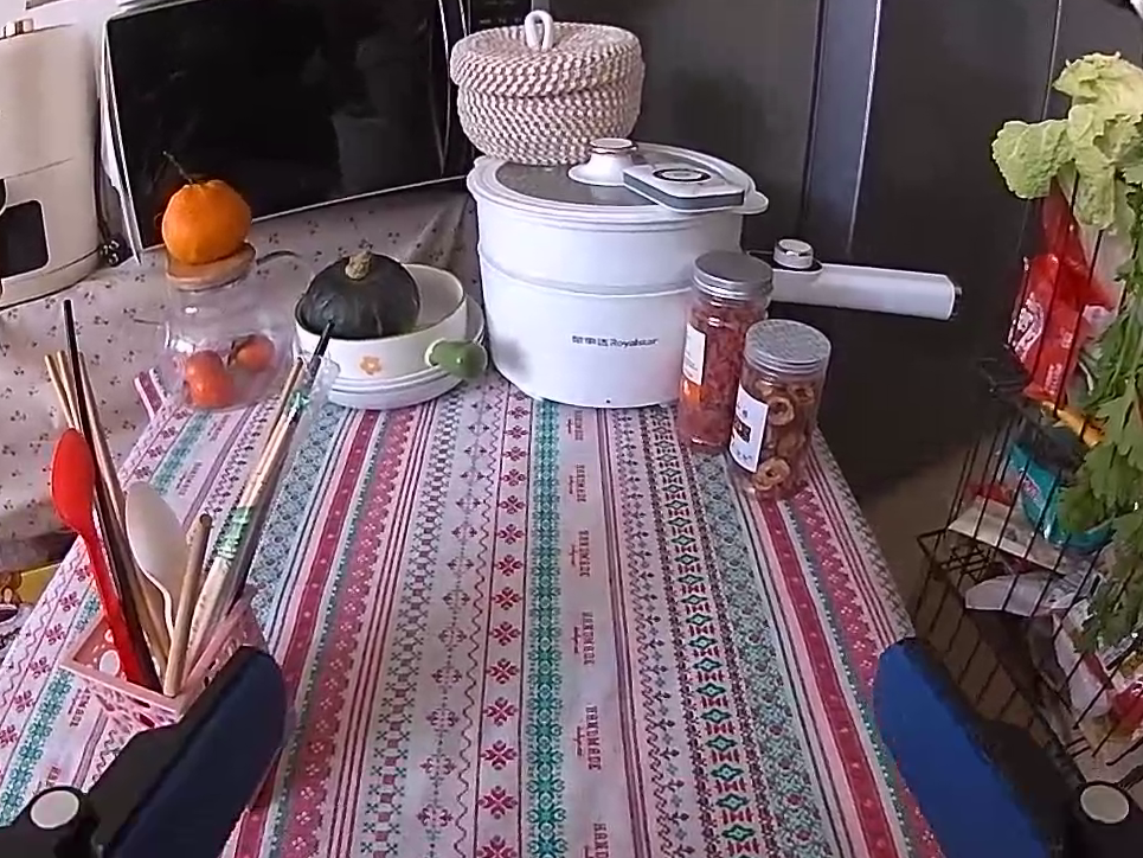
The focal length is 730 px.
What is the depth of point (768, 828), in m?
0.317
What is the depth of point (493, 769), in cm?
34.7
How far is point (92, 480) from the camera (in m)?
0.280
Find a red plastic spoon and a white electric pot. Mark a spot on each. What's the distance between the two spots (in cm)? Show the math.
Red plastic spoon: pixel (70, 476), depth ≈ 26.5 cm
White electric pot: pixel (583, 268), depth ≈ 52.0 cm
Offset in the image plane ≈ 26.9 cm
Depth offset = 52.0 - 26.5 = 25.5 cm
Straight-line distance = √(offset in the image plane² + depth offset²) = √(26.9² + 25.5²) = 37.1 cm
